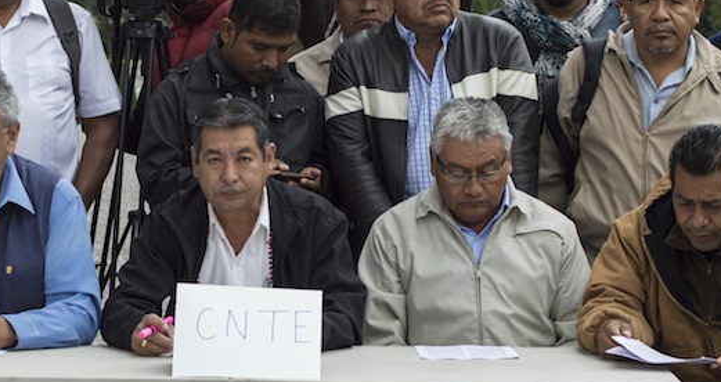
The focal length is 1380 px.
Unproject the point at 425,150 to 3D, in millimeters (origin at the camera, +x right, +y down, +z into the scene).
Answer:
(234, -147, 4958)

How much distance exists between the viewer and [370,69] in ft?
16.4

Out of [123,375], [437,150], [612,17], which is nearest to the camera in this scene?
[123,375]

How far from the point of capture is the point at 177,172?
479cm

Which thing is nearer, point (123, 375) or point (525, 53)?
point (123, 375)

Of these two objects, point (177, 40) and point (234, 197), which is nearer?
point (234, 197)

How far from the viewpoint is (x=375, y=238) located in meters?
4.52

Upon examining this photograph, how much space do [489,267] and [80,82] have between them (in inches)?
73.5

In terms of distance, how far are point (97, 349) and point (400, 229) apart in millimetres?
1065

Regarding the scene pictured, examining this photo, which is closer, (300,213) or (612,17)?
(300,213)

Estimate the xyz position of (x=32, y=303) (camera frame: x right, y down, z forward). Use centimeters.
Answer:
(-102, 35, 424)

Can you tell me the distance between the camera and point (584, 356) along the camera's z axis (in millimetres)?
4074

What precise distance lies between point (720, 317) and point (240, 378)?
1514 mm

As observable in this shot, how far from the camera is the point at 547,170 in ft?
16.6

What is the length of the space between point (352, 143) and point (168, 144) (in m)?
0.66

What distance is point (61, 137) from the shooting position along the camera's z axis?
5.20 meters

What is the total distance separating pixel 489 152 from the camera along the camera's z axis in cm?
435

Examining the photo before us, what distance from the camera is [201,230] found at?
4281 millimetres

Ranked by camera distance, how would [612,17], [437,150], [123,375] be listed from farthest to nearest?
[612,17] > [437,150] > [123,375]

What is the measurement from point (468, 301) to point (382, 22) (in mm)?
1441

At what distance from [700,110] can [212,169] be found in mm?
1748

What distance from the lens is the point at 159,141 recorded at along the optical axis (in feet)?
16.1

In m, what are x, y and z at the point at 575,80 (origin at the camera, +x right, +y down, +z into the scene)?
(0.77, -0.40, 4.98)
